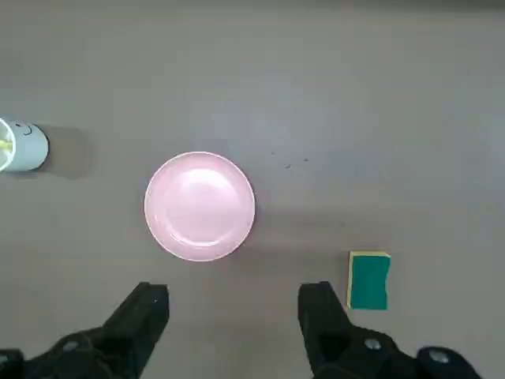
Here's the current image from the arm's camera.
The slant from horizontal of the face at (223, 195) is 2°.
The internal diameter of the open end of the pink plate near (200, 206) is 18.6 cm.
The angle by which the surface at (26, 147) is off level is 89°.
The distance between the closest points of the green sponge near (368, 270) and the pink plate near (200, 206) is 18.4 cm.
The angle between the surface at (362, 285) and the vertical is 87°.
